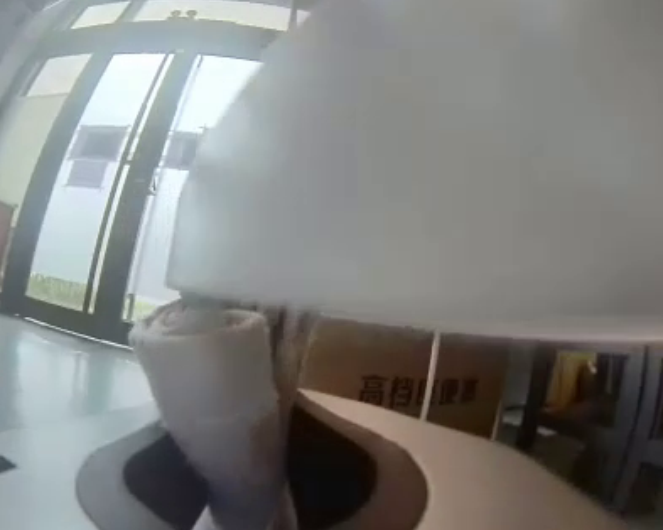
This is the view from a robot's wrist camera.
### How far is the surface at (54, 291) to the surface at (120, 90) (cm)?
165

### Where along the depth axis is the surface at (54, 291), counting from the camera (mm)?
1006

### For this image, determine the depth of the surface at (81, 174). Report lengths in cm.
116

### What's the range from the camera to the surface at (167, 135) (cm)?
140

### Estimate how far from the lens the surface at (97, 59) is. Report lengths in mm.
1243

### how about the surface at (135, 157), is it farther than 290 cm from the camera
No

